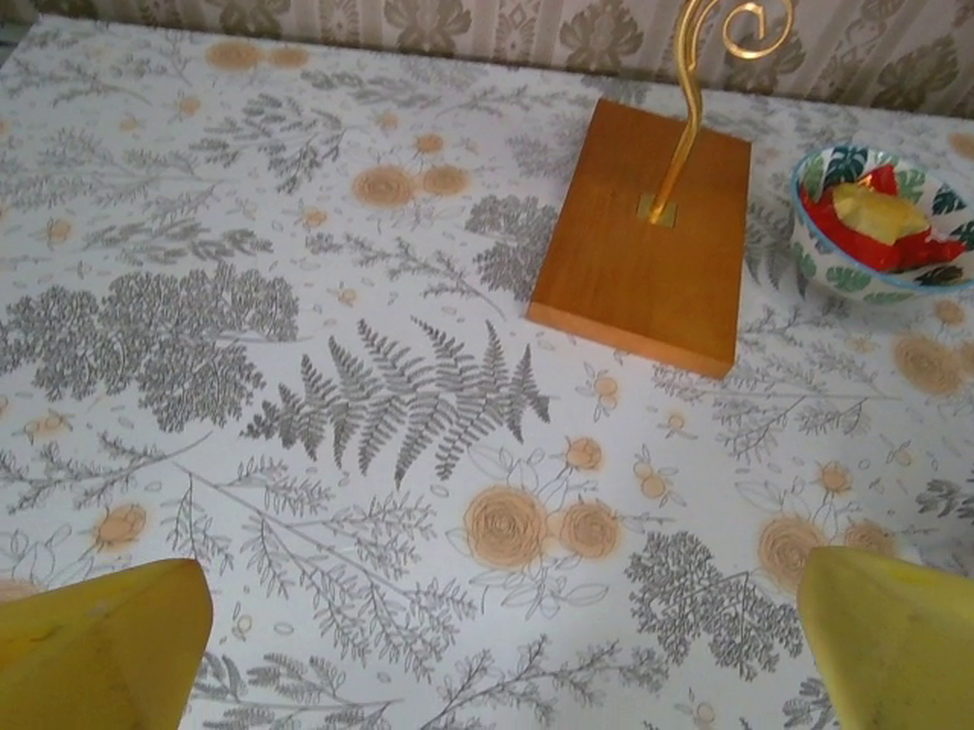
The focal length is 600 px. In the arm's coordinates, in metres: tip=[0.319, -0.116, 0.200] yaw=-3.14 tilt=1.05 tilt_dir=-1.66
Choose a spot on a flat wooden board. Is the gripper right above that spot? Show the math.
Flat wooden board: at (647, 236)
Going straight down, the gripper lands at: (438, 693)
Gap right in the image ~ 0.120 m
Gap up in the image ~ 0.254 m
Image right, in the arm's axes = (cos(yaw), sin(yaw)) = (cos(-3.14), sin(-3.14)) = (-1.000, -0.002)
Image up, in the arm's axes = (-sin(yaw), cos(yaw)) = (0.002, -1.000)
Move = gap right * image right + gap up * image up = 0.120 * (-1.000, -0.002) + 0.254 * (0.002, -1.000) = (-0.119, -0.254) m
Goal = tip + move = (0.319, -0.116) + (-0.119, -0.254) = (0.200, -0.370) m
Distance to move = sqrt((-0.119)**2 + (-0.254)**2) = 0.280 m
Lined up (within 0.02 m)? 0.280 >= 0.02, so no
